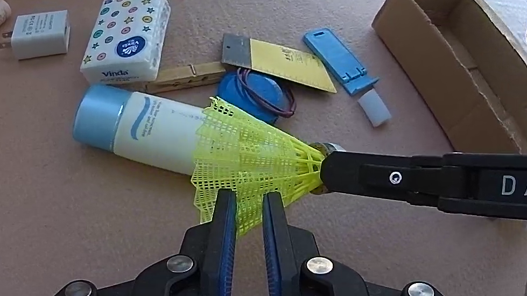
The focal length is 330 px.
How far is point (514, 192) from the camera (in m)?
0.066
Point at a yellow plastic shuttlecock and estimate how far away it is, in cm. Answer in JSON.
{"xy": [242, 154], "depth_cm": 12.2}
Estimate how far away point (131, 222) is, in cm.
18.2
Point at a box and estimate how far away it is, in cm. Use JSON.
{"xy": [413, 18], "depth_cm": 29.1}
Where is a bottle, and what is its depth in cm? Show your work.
Location: (143, 127)
Endpoints: (130, 159), (146, 94)
Size in the image = √((146 − 130)² + (159 − 94)²) = 67 px
True size ≈ 4.1 cm
Depth = focal length × true size / size in the image = 330 × 4.1 / 67 = 20.2 cm
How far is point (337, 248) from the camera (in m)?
0.202
